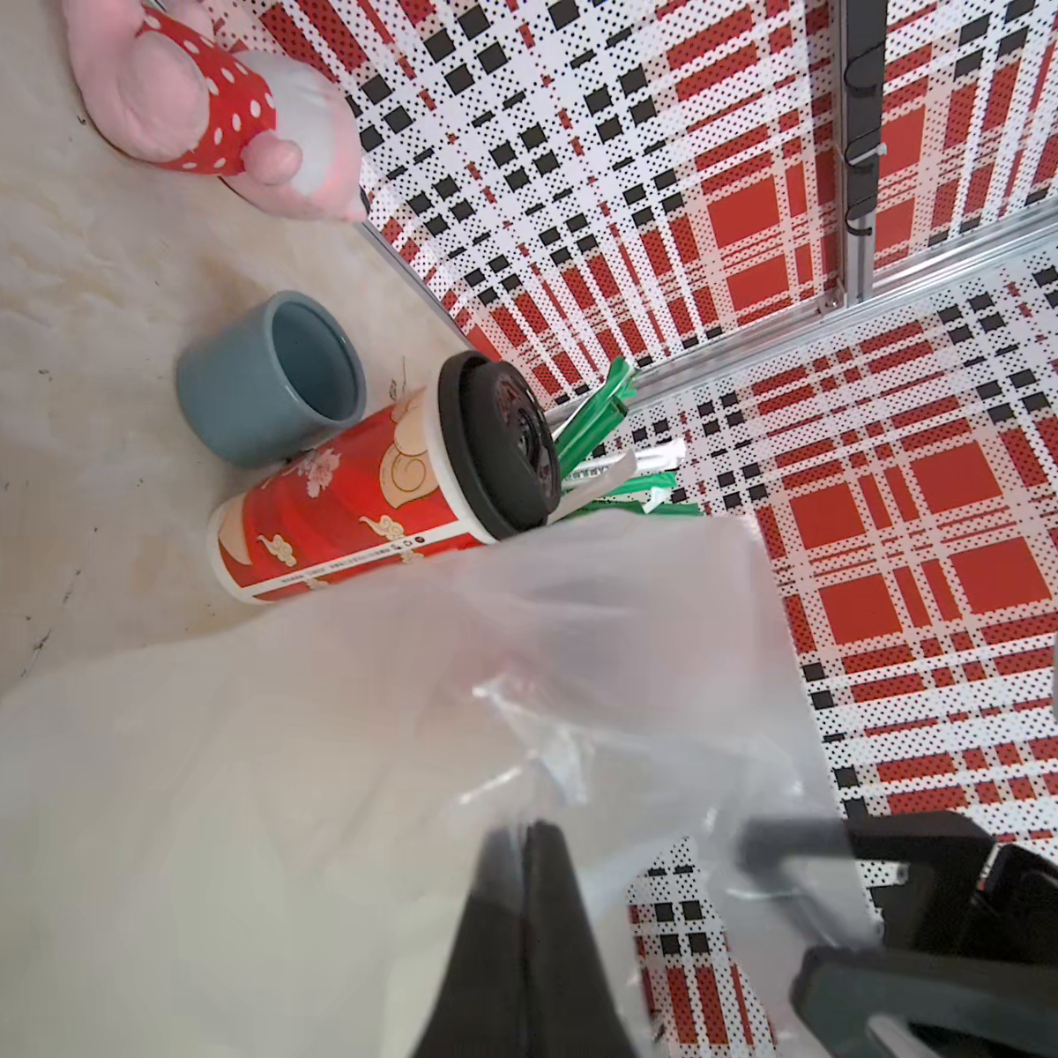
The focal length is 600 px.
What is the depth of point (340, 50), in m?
0.49
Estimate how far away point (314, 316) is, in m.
0.34
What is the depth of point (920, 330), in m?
0.75
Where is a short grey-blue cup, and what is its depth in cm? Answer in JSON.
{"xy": [268, 376], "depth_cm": 29.9}
